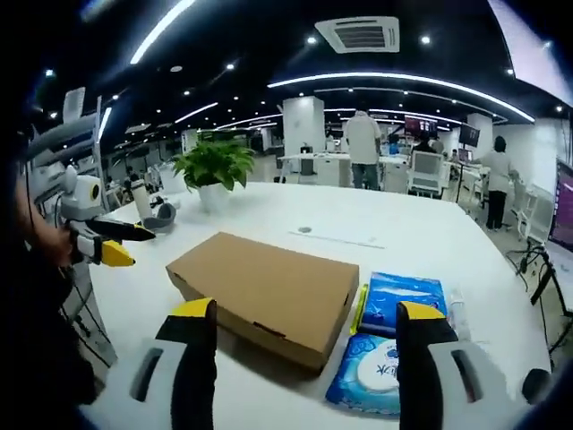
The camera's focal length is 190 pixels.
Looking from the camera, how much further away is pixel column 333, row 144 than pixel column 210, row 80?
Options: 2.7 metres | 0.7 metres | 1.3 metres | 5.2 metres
2.7 metres
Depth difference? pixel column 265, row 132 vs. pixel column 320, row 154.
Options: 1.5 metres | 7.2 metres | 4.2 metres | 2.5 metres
2.5 metres
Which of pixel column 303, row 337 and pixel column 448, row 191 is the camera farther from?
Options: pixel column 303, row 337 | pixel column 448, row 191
pixel column 448, row 191
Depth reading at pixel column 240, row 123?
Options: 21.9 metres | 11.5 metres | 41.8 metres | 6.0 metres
6.0 metres
